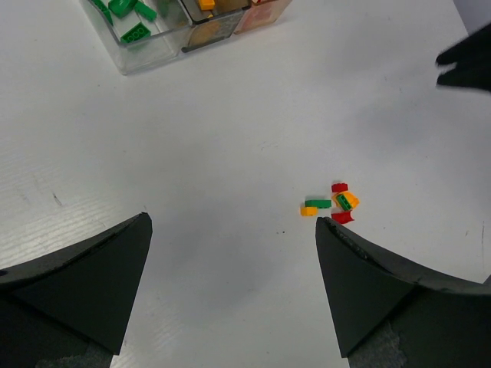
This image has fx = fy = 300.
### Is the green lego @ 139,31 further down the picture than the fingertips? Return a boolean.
false

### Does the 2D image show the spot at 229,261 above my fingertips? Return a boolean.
false

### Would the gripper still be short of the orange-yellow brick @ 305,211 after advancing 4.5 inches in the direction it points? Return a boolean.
true

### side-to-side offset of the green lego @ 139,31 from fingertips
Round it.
5 inches left

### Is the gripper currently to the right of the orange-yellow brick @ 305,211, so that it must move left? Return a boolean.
false

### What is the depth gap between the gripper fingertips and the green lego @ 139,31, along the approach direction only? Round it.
11 inches

